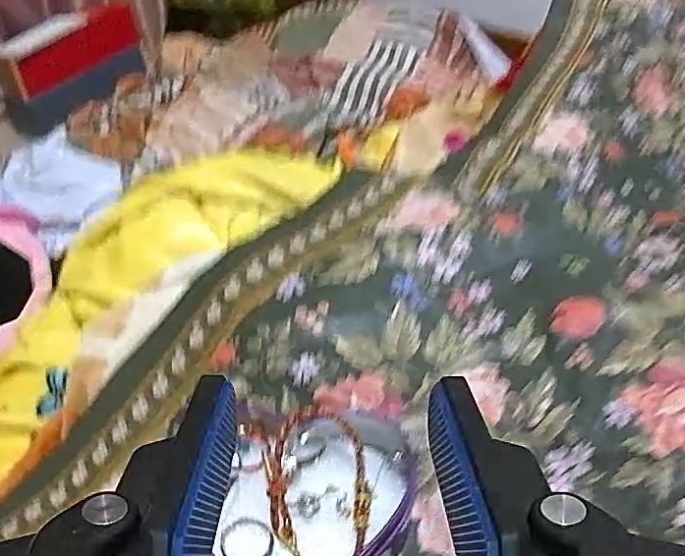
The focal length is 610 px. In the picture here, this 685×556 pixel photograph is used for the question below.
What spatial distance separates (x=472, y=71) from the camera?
3.162 feet

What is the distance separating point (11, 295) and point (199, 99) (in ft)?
2.553

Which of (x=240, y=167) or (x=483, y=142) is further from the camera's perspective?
(x=483, y=142)

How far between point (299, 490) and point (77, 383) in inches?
7.66

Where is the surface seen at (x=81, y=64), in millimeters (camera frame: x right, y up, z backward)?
(-497, 403, -1029)

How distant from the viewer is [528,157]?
0.532 metres

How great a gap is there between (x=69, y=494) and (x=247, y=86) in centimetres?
70.0

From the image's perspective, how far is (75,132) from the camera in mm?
798

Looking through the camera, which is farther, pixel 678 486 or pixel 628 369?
pixel 628 369

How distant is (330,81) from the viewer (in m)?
0.979

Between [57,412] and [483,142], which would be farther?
[483,142]

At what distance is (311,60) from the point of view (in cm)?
102.8

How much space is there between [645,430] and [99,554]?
0.854ft

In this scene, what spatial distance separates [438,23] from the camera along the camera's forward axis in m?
0.997

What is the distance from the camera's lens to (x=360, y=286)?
0.349 m

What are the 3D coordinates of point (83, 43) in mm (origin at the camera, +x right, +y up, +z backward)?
(-492, 442, -1018)

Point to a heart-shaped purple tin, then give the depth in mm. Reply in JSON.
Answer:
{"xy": [319, 515], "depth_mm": 234}

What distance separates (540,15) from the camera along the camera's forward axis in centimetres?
147.3
